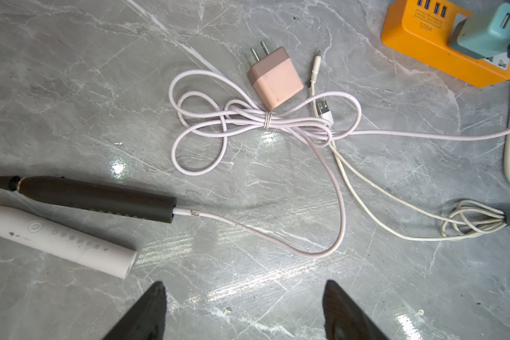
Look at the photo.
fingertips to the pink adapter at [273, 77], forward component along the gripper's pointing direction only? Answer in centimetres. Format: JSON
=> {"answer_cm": 17.6}
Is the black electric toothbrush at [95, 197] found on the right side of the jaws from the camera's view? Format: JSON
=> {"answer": false}
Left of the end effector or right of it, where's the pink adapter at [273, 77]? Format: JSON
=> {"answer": "right"}
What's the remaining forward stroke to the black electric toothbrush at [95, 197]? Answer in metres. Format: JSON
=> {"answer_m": 0.110}
